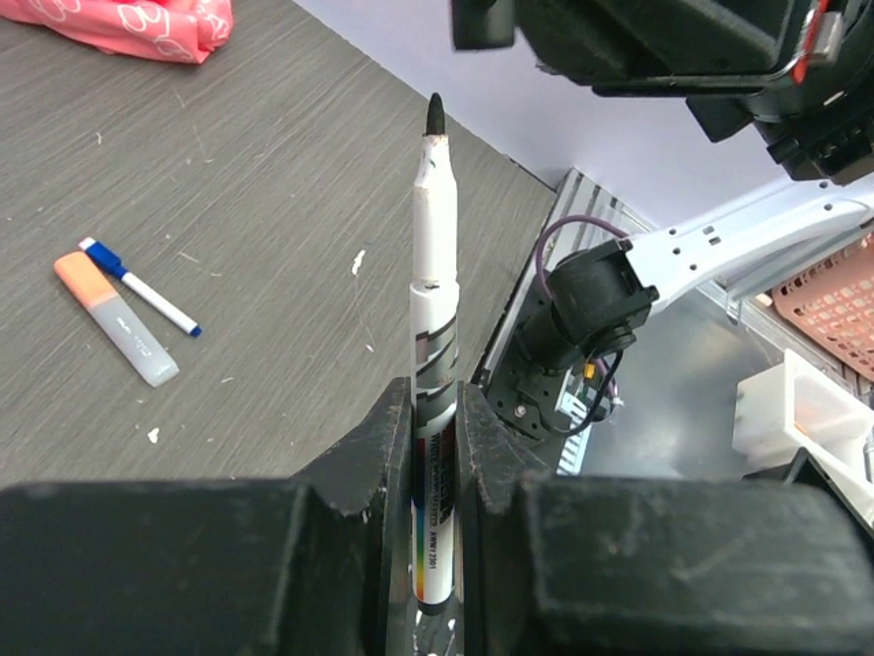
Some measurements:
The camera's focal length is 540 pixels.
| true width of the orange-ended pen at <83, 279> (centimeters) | 2 |
